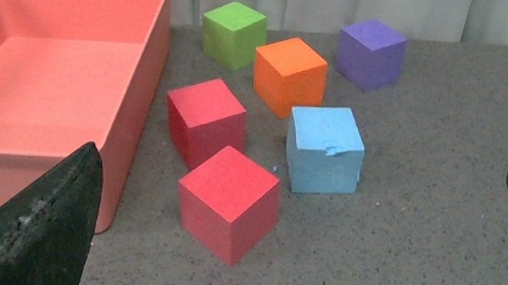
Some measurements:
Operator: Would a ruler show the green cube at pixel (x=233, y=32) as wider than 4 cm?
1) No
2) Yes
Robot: 2
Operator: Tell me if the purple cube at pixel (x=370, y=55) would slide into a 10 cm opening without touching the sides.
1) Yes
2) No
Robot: 1
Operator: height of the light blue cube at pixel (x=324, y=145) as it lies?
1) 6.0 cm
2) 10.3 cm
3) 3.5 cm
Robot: 1
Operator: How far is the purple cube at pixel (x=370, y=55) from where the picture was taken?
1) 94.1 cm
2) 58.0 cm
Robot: 2
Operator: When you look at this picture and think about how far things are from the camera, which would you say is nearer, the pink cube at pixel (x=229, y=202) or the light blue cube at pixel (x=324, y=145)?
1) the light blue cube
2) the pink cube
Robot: 2
